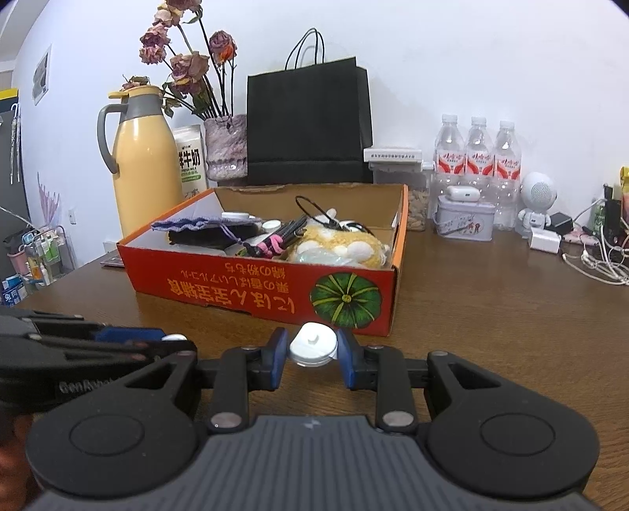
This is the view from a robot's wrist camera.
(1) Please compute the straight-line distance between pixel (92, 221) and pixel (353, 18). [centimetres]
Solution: About 139 centimetres
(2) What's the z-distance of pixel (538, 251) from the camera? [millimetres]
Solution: About 400 millimetres
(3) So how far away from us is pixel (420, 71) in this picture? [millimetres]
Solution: About 485 millimetres
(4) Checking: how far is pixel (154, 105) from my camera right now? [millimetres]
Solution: About 422 millimetres
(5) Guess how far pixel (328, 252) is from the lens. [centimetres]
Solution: About 28 centimetres
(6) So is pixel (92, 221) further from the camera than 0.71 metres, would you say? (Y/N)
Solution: Y
